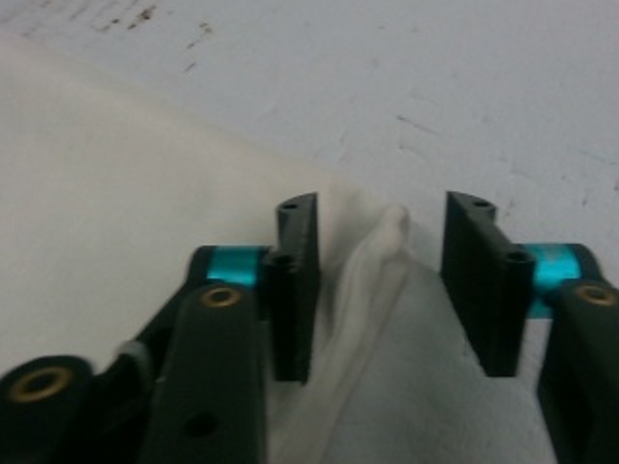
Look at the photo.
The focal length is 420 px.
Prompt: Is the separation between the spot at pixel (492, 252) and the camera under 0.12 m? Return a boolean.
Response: True

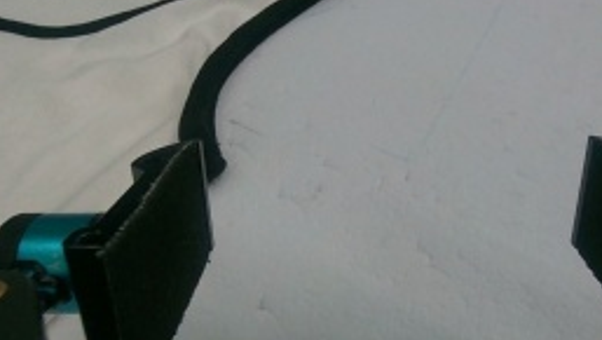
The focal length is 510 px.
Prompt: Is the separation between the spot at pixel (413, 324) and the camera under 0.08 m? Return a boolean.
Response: False

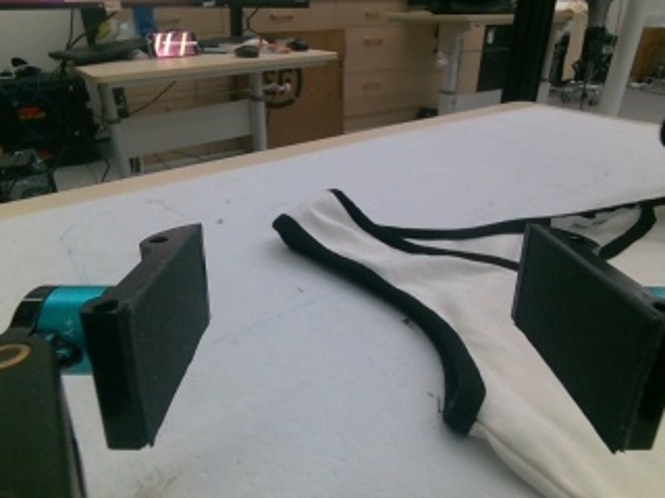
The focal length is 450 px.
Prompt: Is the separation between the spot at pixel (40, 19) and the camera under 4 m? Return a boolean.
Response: True

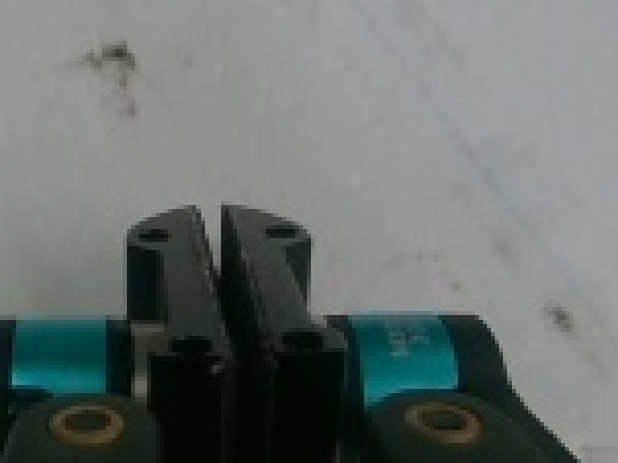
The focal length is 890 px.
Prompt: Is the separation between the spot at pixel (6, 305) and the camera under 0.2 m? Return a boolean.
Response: True

